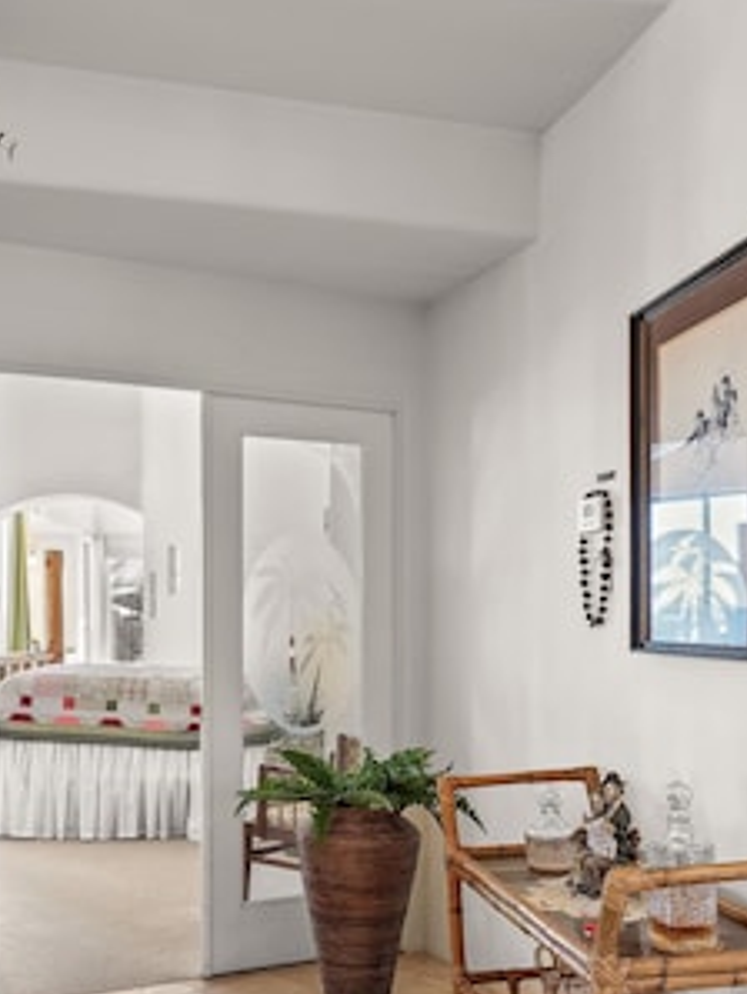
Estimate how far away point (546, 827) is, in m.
2.644
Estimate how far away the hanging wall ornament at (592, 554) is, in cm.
299.7
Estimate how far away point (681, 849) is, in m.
2.062
